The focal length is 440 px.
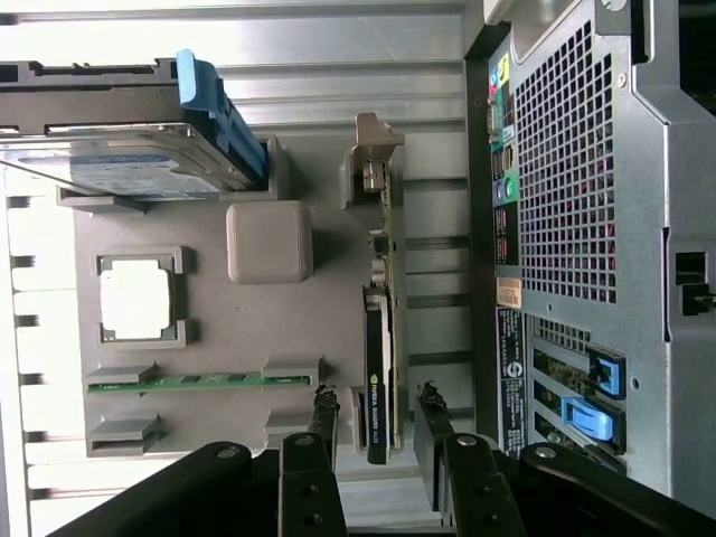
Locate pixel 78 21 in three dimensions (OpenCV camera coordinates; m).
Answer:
(-0.186, -0.169, 0.292)

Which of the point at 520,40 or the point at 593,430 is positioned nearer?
the point at 593,430

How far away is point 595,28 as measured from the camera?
0.146 meters

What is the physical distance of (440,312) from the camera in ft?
0.996

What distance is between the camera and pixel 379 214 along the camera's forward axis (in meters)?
0.297

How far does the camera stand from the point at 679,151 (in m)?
0.133

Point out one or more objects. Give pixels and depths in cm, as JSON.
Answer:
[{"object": "square processor", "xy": [137, 299], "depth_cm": 27.4}, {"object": "green memory stick", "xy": [201, 383], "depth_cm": 27.3}, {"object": "raised grey block", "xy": [269, 242], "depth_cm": 15.4}, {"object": "silver hard drive", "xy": [122, 156], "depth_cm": 17.1}, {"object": "gpu", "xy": [378, 368], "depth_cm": 22.2}]

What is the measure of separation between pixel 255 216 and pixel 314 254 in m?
0.142

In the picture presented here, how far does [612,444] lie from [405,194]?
0.192m

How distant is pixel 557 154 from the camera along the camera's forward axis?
20.0cm

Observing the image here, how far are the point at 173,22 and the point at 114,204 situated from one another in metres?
0.135

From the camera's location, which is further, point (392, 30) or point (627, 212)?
point (392, 30)

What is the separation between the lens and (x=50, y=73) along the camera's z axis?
140mm

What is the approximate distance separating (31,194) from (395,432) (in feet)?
0.930

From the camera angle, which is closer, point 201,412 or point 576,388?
point 576,388

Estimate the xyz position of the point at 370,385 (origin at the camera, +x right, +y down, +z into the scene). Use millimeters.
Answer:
(7, 57, 223)

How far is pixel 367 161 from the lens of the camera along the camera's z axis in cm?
21.4

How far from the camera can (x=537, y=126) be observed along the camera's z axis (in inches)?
8.60
